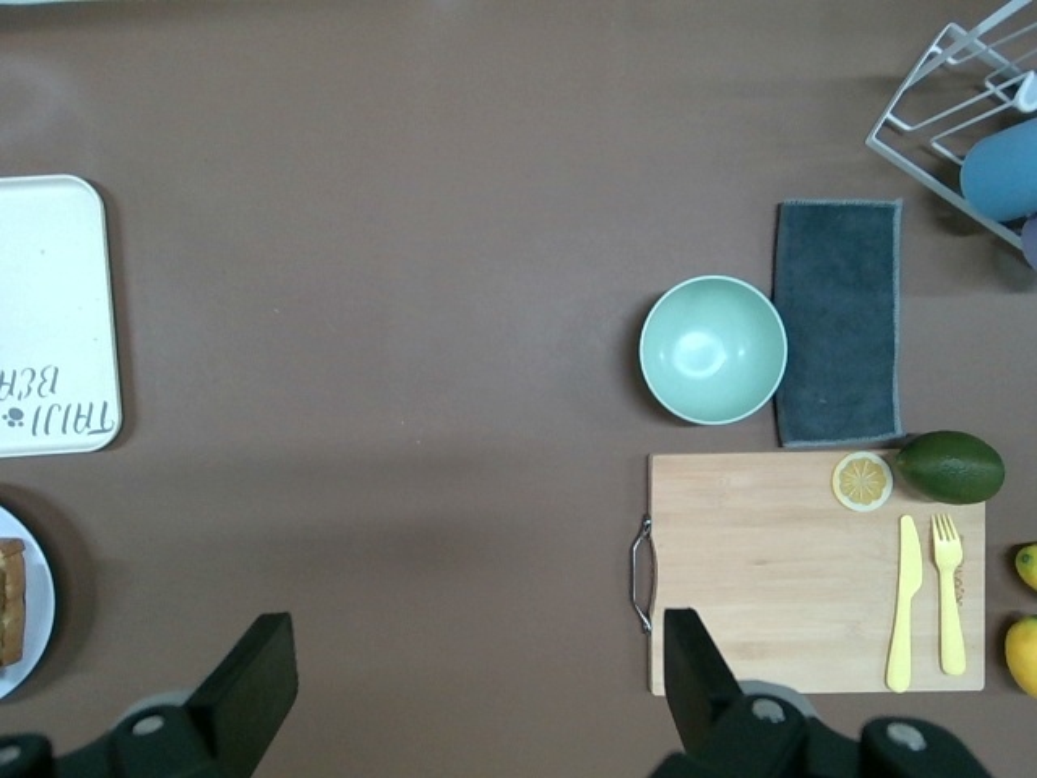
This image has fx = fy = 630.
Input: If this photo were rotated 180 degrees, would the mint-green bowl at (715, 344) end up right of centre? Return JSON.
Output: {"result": "no"}
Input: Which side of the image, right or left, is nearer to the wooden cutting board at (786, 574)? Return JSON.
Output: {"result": "right"}
